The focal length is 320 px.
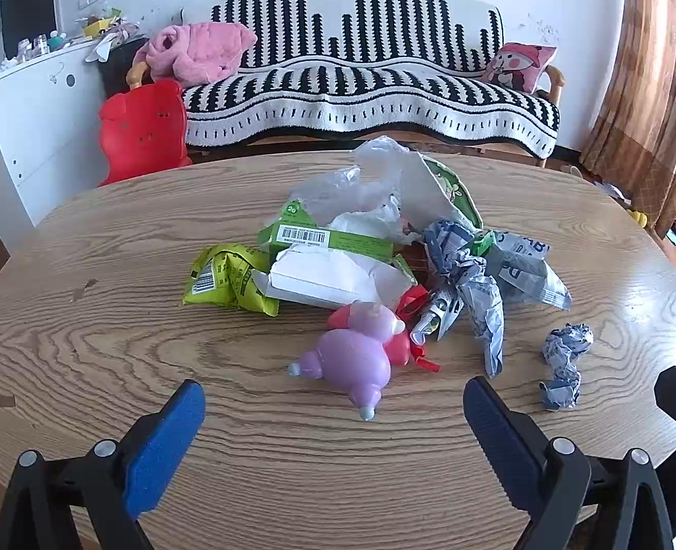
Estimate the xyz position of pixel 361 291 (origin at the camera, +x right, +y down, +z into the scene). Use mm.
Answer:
(18, 13, 242)

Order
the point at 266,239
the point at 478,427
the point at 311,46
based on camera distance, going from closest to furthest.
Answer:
the point at 478,427, the point at 266,239, the point at 311,46

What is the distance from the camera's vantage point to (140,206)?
402mm

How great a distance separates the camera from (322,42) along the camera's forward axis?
117.4 cm

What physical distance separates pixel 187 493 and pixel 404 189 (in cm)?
27.8

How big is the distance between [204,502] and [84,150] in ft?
5.433

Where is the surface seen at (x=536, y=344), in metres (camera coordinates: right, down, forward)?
(0.175, 0.058, 0.236)

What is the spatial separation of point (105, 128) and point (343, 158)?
92.8cm

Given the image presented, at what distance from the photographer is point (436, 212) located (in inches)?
9.34

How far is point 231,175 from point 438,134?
78.3 centimetres

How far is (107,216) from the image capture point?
1.282 feet

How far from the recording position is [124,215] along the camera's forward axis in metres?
0.386

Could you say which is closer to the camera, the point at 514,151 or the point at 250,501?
the point at 250,501

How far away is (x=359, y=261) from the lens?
24.7 centimetres

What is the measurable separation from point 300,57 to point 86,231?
4.136 feet

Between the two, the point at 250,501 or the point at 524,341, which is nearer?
the point at 250,501

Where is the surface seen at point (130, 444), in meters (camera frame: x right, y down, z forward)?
(-0.056, 0.045, 0.063)

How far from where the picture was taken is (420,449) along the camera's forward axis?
0.589 ft

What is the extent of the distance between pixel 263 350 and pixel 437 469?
0.154 m

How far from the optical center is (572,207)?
41.3cm

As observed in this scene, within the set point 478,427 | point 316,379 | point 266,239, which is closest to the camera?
point 478,427

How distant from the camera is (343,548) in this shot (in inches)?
5.24

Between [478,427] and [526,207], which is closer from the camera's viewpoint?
[478,427]
